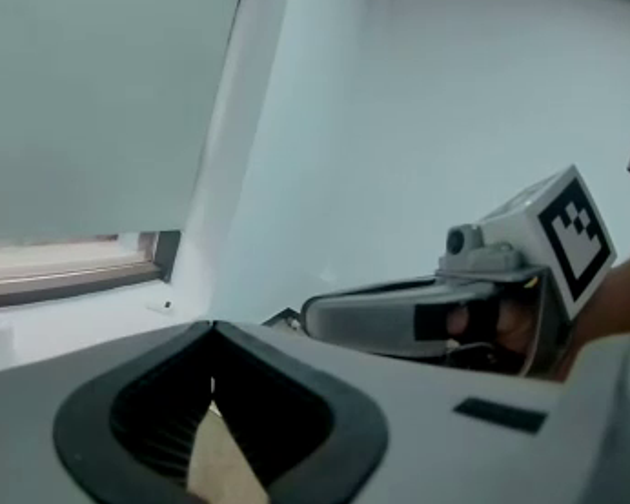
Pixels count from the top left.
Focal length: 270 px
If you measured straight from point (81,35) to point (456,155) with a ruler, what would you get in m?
1.96
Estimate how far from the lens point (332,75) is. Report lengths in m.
1.30
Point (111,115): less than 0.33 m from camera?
no
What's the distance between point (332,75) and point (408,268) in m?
1.27
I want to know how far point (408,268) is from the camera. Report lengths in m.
1.89
